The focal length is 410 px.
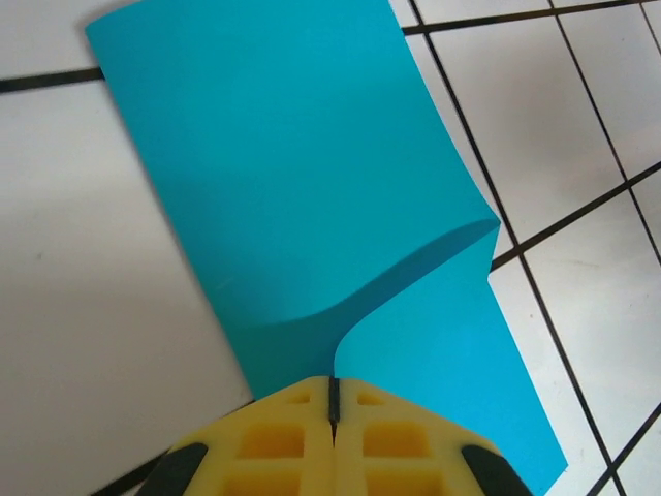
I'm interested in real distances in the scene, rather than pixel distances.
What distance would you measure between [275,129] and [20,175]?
2.68 inches

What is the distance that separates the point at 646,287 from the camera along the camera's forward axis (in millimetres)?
206

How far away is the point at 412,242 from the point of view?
0.473 ft

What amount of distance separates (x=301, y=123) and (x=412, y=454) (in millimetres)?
101

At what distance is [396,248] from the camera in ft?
0.460

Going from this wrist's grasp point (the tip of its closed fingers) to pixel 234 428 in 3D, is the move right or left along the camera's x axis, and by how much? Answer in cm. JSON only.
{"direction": "left", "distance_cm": 1.7}

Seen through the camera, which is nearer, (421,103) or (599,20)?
(421,103)

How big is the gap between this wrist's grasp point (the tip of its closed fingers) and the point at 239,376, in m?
0.031

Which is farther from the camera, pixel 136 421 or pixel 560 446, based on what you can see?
pixel 560 446

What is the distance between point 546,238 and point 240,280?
0.138 meters

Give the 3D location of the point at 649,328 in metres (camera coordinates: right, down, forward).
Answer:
(0.159, 0.039, 0.201)

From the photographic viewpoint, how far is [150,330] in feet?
0.341

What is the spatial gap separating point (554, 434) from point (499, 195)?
97 millimetres

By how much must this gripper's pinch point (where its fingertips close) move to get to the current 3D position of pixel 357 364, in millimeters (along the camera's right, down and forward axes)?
(8, 1, 32)

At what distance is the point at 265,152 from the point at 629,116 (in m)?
0.223

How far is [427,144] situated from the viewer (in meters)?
0.156

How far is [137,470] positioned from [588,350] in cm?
17.9

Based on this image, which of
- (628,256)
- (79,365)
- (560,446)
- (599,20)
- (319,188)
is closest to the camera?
(79,365)

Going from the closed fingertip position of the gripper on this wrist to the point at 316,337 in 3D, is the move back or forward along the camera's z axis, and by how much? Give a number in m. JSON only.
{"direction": "forward", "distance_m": 0.027}

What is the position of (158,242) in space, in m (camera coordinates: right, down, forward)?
(-0.045, -0.002, 0.109)

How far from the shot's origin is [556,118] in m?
0.199

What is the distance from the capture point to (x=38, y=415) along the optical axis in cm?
9.1

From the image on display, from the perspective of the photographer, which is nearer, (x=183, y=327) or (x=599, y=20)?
(x=183, y=327)

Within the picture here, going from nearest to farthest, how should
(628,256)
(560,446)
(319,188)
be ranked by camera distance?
1. (319,188)
2. (560,446)
3. (628,256)

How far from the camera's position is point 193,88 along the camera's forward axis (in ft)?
0.389

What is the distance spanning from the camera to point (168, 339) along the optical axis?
0.106 metres

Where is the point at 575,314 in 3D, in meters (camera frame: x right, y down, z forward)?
(0.109, 0.028, 0.178)
